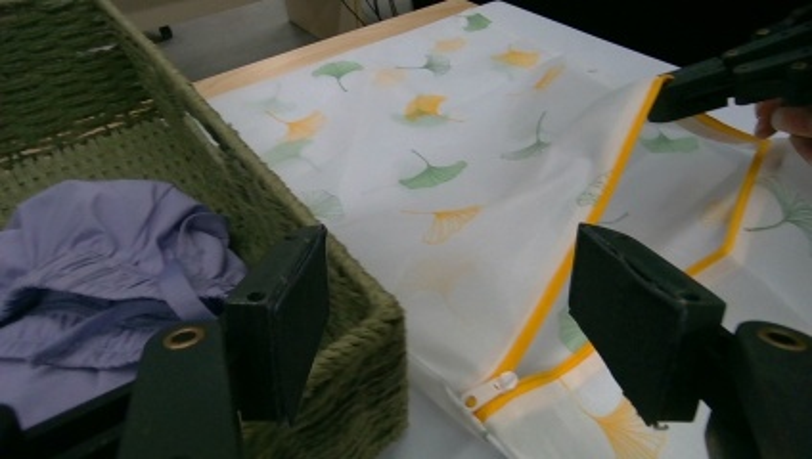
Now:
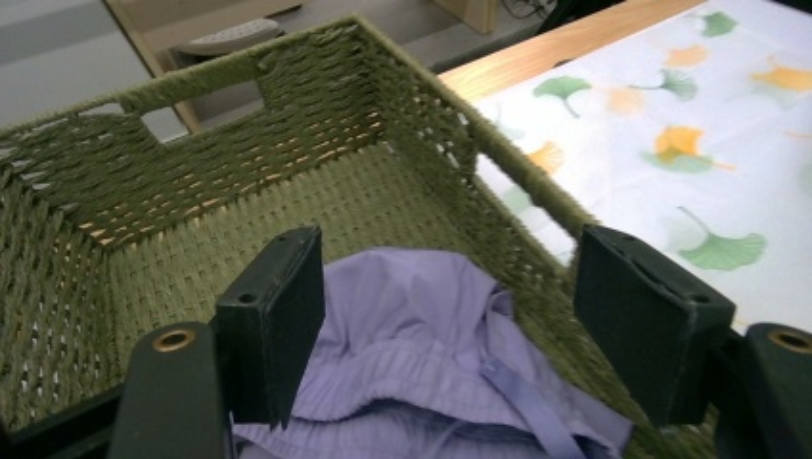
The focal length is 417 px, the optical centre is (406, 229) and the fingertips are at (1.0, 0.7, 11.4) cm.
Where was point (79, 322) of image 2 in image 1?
out of view
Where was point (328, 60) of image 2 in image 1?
[66, 28]
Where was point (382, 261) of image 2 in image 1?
[72, 187]
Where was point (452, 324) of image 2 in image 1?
[139, 236]
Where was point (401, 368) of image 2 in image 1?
[55, 266]
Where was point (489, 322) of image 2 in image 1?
[182, 234]
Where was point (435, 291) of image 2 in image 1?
[123, 207]
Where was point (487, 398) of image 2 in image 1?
[136, 282]
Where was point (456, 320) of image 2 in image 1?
[144, 232]
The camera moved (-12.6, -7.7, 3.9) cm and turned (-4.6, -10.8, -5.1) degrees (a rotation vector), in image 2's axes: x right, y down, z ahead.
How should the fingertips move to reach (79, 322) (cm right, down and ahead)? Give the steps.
Match in image 1: out of view, so can't triangulate
Depth by eye ~ 25.6 cm
Right of the camera ~ -20.3 cm
Down from the camera ~ 5.7 cm
From the fingertips = (right, down, depth) - fingertips = (-20.3, 5.7, 25.6) - (1.0, 0.7, 11.4) = (-21.3, 5.0, 14.2) cm
Would closing now pinch that exact spot? no
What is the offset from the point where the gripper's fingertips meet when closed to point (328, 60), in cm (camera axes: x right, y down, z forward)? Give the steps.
Match in image 1: (66, 28)
Lens distortion: small
Corrected for the turn = (66, 28) rotated by (4.6, 10.8, 5.1) degrees = (188, -12)
Parallax in x = 188 - 328 = -140 px
Pixels from centre = 188 - 406 = -218 px
Depth = (focal length * move right - pixels from centre * move ahead) / parallax = (417 * (-12.6) - (-218) * 3.9) / (-140) = (-5254.2 - (-850.2)) / (-140) = -4404 / (-140) = 31.5 cm
Right of the camera ~ -5.9 cm
Down from the camera ~ -12.9 cm
From the fingertips = (right, down, depth) - fingertips = (-5.9, -12.9, 31.5) - (1.0, 0.7, 11.4) = (-6.9, -13.6, 20.1) cm
Would closing now pinch that exact spot? no
